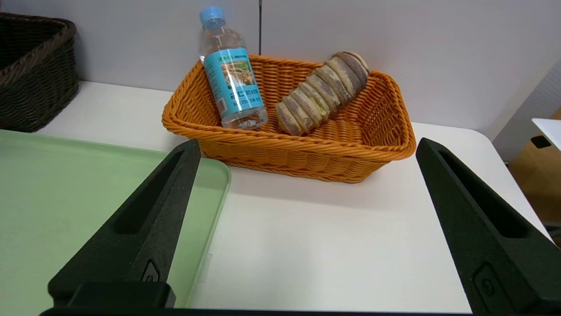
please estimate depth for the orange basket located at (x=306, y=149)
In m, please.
0.305 metres, roughly.
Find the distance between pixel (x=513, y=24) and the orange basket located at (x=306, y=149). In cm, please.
34.2 centimetres
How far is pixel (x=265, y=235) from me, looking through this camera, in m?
0.324 metres, roughly.
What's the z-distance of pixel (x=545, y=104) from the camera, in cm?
Maybe 115.4 centimetres.
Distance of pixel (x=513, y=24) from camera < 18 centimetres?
No
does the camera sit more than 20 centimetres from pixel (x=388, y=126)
Yes
